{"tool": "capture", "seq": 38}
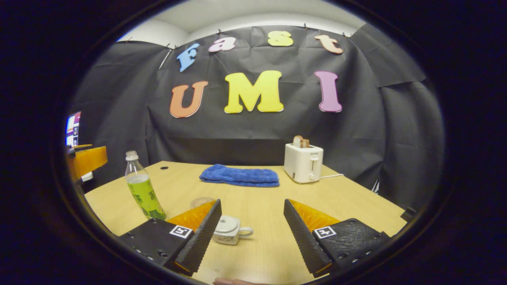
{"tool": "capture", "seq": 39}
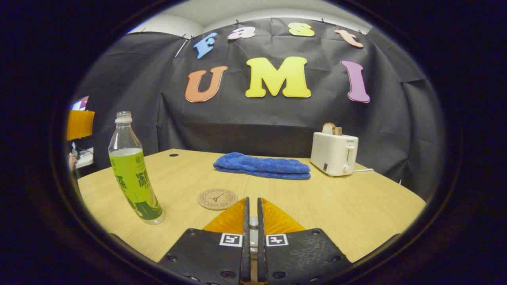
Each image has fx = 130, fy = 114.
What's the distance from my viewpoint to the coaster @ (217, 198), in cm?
24.9
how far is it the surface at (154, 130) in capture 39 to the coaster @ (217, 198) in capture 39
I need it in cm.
86.0
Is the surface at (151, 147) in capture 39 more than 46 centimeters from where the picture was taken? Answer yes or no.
Yes
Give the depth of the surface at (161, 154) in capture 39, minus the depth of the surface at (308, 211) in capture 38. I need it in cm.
48.8
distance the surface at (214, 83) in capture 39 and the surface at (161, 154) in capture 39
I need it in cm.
57.7
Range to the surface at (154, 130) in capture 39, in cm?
72.8
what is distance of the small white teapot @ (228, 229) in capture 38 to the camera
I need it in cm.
16.6
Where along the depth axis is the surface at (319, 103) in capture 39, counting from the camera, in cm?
54.8
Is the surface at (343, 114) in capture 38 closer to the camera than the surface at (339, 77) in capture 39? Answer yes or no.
No
